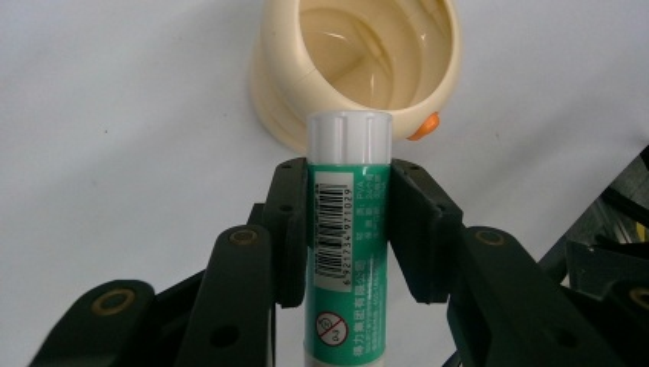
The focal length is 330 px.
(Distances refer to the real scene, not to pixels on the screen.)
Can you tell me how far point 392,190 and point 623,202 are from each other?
133.9cm

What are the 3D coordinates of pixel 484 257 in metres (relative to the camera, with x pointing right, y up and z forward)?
(0.029, -0.013, 0.060)

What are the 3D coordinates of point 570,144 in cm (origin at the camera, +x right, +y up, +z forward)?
(23.9, 3.8, 32.1)

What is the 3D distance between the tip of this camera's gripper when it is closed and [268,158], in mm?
129

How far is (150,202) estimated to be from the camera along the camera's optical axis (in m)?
0.21

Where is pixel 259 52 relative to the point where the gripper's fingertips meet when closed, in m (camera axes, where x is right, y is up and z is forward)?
(-0.043, 0.075, 0.057)

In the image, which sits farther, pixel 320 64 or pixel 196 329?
pixel 320 64

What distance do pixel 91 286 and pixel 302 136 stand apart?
6.10 inches

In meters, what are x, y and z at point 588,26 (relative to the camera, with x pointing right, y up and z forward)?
(0.265, 0.158, 0.332)

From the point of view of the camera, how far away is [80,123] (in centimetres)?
19.6

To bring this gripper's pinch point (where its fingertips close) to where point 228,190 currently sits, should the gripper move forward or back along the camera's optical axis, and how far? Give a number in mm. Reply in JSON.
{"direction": "forward", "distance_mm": 109}

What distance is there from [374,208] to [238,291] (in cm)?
4.1

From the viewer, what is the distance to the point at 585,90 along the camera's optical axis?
32.8 cm

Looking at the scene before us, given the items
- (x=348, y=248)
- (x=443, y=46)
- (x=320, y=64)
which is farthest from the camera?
(x=320, y=64)

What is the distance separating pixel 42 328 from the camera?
0.620ft

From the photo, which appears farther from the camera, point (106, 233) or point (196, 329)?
point (106, 233)

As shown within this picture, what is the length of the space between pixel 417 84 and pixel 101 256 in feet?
0.70

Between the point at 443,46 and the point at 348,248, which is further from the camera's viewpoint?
the point at 443,46

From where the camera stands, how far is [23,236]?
0.613ft

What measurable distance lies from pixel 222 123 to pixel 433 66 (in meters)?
0.14

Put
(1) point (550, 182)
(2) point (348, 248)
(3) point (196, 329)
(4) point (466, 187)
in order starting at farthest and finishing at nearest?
(1) point (550, 182)
(4) point (466, 187)
(2) point (348, 248)
(3) point (196, 329)

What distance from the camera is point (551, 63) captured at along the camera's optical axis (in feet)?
1.03

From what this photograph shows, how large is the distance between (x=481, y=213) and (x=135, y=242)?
0.873 feet

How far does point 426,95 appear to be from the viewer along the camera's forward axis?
0.562 feet

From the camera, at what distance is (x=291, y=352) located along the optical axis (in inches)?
9.23

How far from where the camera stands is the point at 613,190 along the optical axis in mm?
1076

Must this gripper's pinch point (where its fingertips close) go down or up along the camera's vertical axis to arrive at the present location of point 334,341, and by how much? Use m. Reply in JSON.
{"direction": "down", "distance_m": 0.033}
